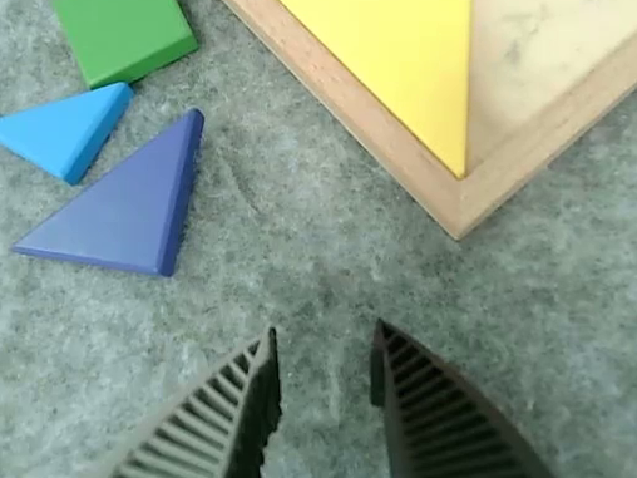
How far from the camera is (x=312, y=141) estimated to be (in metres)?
0.161

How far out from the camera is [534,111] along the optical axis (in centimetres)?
14.8

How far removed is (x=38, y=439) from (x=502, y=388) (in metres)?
0.120

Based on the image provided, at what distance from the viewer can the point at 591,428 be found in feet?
0.425

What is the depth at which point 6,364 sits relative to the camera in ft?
0.513

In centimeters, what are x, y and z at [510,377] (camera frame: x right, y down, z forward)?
(4.7, 3.4, 13.6)

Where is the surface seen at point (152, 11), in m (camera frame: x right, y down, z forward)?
(-0.049, -0.067, 0.173)

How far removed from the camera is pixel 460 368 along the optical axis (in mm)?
138

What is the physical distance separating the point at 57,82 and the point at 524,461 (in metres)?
0.168

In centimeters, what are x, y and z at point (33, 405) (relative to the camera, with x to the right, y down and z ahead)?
(-7.6, 4.4, 15.2)

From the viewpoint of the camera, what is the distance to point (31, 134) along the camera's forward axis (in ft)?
0.541

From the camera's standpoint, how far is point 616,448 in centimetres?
12.8

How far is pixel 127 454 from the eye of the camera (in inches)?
3.56

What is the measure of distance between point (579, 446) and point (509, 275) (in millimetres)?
43

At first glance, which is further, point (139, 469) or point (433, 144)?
point (433, 144)

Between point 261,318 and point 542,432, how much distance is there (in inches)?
2.94

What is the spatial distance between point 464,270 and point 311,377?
4.8cm

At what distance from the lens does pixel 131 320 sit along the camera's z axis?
15.4 cm

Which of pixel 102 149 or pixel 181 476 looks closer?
pixel 181 476

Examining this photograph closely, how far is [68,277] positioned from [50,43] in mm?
77

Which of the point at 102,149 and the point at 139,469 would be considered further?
the point at 102,149
